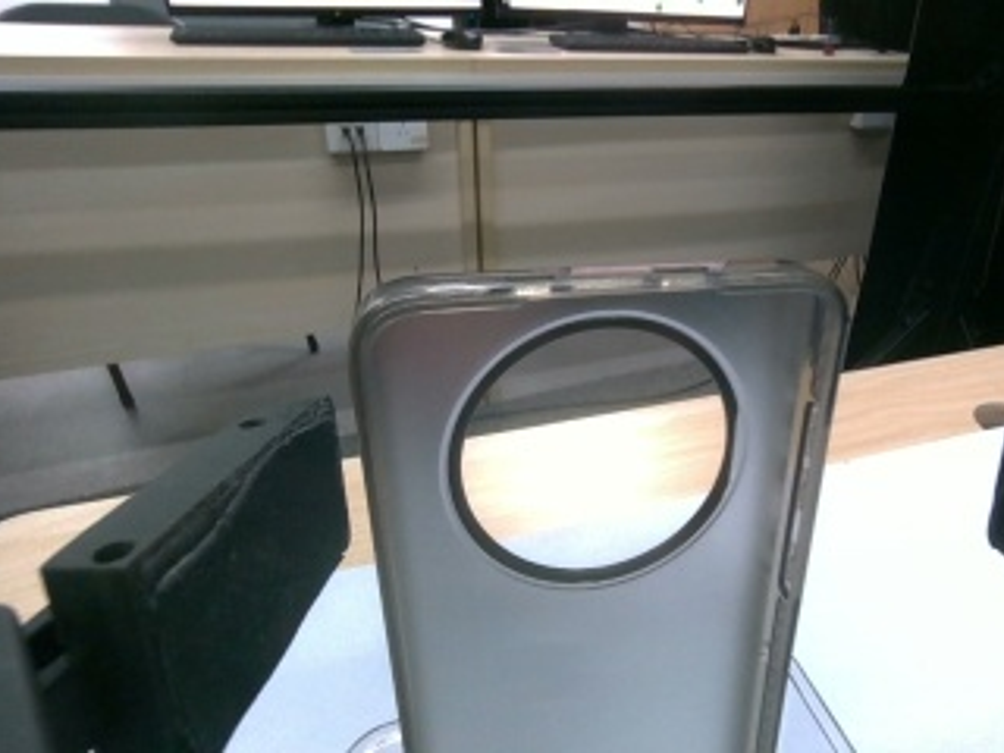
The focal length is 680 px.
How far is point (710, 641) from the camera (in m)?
0.140
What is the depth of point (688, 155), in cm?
148.5
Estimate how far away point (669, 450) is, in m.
0.362
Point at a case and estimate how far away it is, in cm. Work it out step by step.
Position in the image: (616, 651)
Edges: (371, 508), (814, 508)
Size in the image = 814 - 371 = 443 px
Actual size ≈ 8.0 cm
Distance from the camera = focal length × actual size / size in the image = 680 × 8.0 / 443 = 12.3 cm
